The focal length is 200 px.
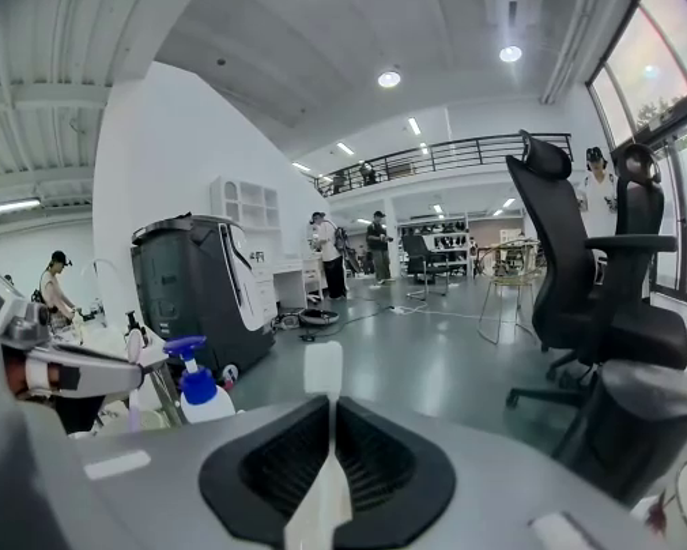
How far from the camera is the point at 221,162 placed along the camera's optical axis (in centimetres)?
231.2

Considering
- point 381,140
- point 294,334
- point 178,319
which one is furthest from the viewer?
point 381,140

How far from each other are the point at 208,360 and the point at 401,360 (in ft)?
3.888

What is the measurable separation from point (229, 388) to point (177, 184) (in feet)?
7.180

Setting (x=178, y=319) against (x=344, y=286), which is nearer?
(x=178, y=319)

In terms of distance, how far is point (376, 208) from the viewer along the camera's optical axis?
6.063 metres

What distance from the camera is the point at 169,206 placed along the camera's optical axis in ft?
5.652

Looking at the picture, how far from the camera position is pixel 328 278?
142.46 inches

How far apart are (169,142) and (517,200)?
7.231 m

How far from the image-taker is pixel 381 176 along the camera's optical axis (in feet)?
18.949

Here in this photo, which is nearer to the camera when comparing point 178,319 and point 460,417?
point 460,417

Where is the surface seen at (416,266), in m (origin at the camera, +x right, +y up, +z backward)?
(1.046, 0.136, -2.852)

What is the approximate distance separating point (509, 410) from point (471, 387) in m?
0.233

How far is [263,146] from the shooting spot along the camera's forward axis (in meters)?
2.977

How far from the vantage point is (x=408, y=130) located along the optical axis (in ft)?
18.203

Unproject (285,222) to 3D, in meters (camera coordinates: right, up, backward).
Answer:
(-0.958, 0.877, -3.292)

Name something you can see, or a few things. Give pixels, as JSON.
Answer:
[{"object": "white toothbrush", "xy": [323, 368]}]

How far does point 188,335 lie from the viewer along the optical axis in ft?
3.061
